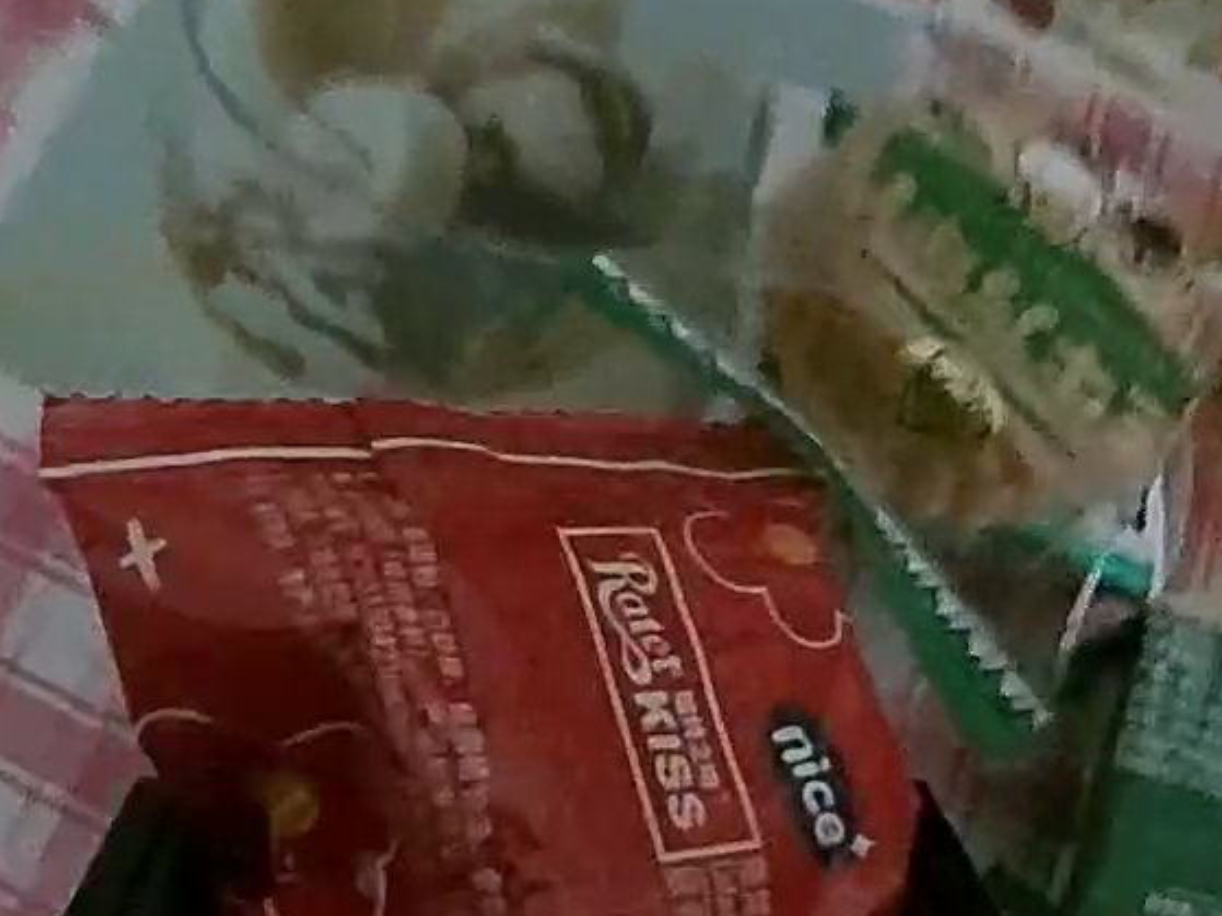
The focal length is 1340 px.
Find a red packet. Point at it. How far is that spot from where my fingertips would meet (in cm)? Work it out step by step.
Where the fingertips would meet: at (518, 812), depth ≈ 13.1 cm
Red packet: at (519, 715), depth ≈ 9.3 cm
Ahead = object depth - fingertip depth = 9.3 - 13.1 = -3.8 cm
Right of the fingertips ≈ 0.0 cm
Down from the fingertips ≈ -1.7 cm
Total distance = √(ahead² + right² + down²) = √((-3.8)² + 0.0² + (-1.7)²) = 4.2 cm
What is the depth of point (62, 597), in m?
0.168
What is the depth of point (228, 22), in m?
0.196
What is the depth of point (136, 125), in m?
0.190
